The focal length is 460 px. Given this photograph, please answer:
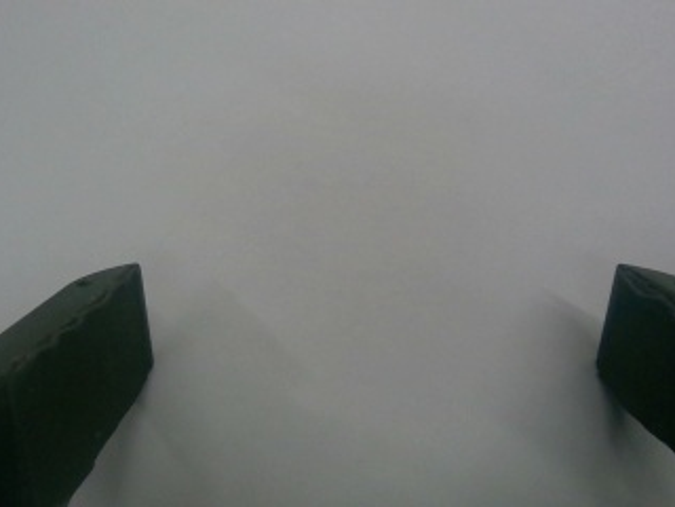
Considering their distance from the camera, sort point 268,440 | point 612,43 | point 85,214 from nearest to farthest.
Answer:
1. point 268,440
2. point 85,214
3. point 612,43

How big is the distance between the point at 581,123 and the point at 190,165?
0.337ft

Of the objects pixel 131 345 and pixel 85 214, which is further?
pixel 85 214

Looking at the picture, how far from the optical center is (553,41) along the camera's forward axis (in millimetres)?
136

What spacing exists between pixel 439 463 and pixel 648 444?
4.0cm

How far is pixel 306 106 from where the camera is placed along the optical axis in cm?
12.4

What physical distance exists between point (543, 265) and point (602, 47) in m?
0.08

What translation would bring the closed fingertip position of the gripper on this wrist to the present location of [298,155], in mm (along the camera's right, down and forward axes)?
(-18, -31, 5)

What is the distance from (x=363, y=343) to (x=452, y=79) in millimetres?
80

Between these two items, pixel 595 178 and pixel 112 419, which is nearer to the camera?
pixel 112 419

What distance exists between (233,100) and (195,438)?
0.282 feet

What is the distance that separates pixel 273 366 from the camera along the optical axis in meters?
0.09

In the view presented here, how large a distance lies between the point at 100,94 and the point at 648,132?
0.15 m

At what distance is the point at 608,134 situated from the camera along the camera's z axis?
0.395ft

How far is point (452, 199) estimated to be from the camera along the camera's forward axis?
11.1cm

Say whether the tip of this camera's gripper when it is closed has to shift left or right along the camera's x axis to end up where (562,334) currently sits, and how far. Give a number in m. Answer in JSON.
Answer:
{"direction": "right", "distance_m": 0.040}

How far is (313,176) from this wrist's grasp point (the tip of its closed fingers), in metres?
0.03

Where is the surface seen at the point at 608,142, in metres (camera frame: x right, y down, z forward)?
(0.070, -0.029, 0.119)

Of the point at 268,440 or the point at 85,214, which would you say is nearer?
the point at 268,440

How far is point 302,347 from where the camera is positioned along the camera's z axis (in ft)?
0.32

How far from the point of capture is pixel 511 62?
13.2 cm

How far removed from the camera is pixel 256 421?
90 mm

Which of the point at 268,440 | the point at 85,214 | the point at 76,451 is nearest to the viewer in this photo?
the point at 76,451

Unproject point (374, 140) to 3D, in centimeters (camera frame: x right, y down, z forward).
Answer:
(0.9, -2.9, 11.8)

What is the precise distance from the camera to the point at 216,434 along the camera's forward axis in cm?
8.9

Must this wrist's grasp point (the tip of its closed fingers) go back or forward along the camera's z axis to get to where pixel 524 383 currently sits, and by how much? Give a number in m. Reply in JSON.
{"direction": "back", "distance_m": 0.020}

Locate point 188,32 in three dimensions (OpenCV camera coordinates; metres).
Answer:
(-0.045, -0.067, 0.137)
